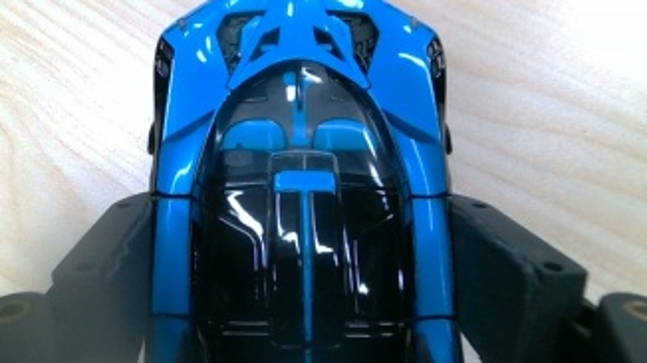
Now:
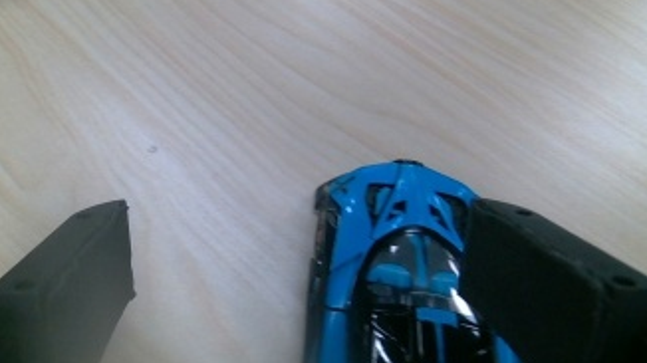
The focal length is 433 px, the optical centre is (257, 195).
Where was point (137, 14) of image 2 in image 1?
out of view
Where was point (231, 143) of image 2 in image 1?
[101, 39]
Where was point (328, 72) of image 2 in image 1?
out of view
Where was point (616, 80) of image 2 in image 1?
out of view
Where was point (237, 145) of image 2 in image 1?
[108, 40]
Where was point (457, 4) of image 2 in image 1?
out of view
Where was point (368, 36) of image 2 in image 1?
out of view
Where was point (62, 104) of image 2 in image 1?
out of view
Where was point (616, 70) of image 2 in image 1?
out of view
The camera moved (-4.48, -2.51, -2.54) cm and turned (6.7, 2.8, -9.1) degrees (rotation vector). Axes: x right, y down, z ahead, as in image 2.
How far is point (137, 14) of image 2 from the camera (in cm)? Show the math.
Same point in image 1: out of view, so can't triangulate
Estimated depth ~ 21.3 cm
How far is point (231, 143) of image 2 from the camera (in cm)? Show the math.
Same point in image 1: (101, 39)
Lens distortion: small
Corrected for the turn = (101, 39) rotated by (-6.7, -2.8, 9.1) degrees = (105, 68)
Parallax in x = 105 - 231 = -126 px
Pixels from centre = 105 - 257 = -152 px
Depth = (focal length * move right - pixels from centre * move ahead) / parallax = (433 * (-4.48) - (-152) * (-2.54)) / (-126) = (-1939.84 - 386.08) / (-126) = -2325.92 / (-126) = 18.5 cm
